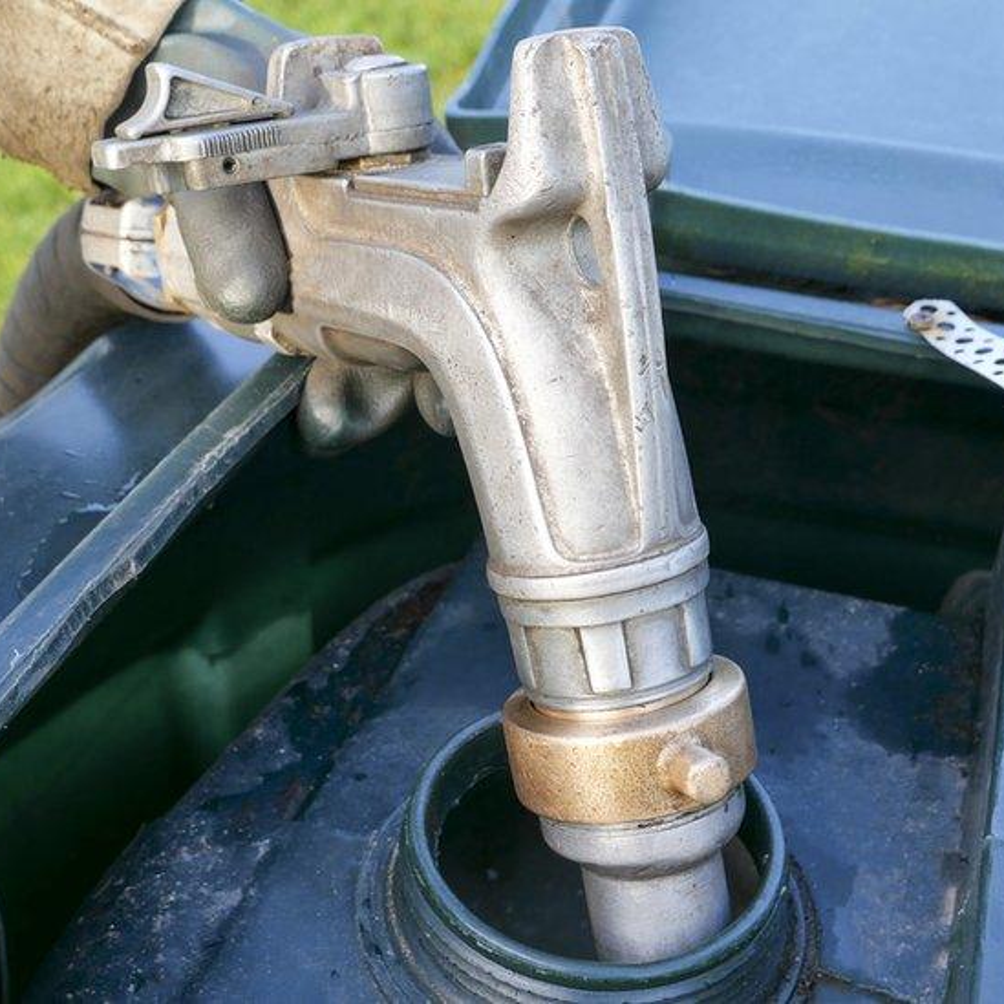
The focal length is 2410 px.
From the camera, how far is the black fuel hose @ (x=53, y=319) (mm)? about 994 mm
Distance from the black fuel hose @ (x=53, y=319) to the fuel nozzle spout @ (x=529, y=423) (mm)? about 369 mm
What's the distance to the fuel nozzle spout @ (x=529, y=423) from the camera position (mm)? about 682 mm
